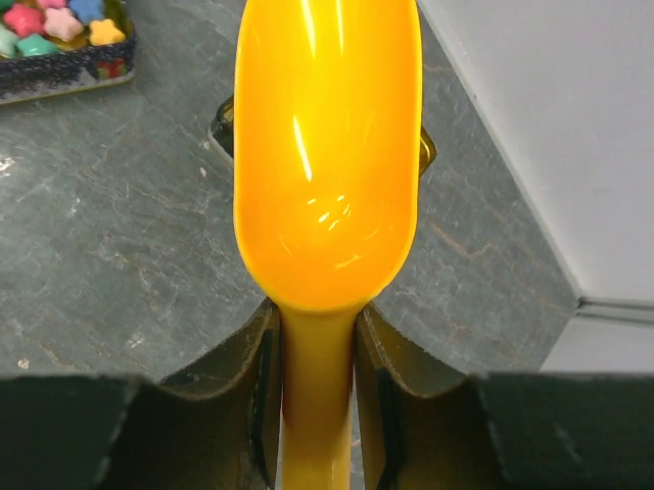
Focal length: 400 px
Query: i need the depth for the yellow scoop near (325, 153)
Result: 5 in
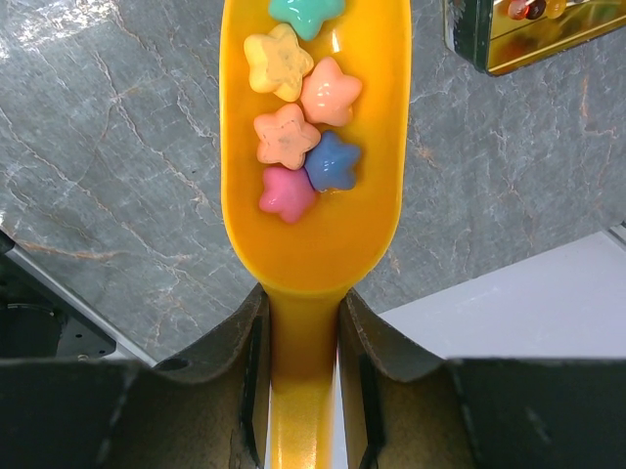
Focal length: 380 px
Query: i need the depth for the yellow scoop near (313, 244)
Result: 5 in
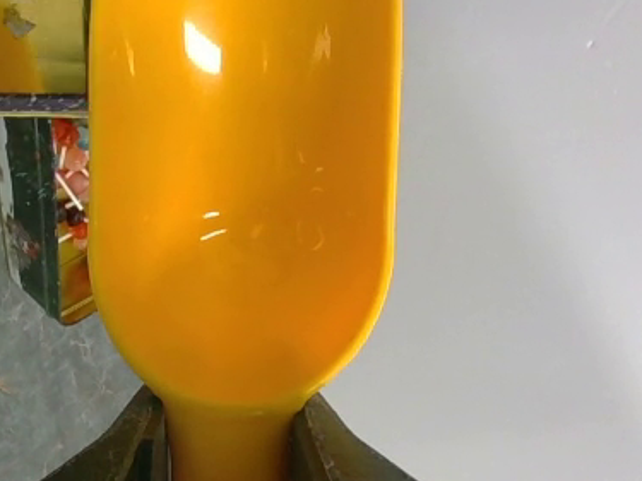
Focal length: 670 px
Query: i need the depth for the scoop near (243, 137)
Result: 4 in
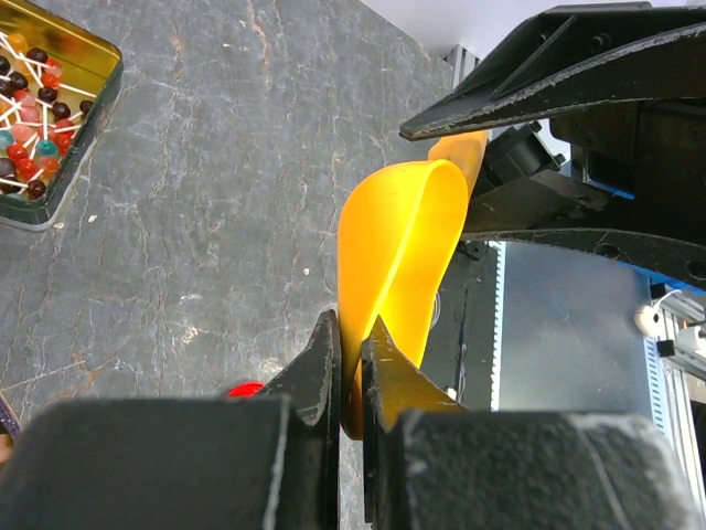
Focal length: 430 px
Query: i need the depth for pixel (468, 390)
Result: 20 in
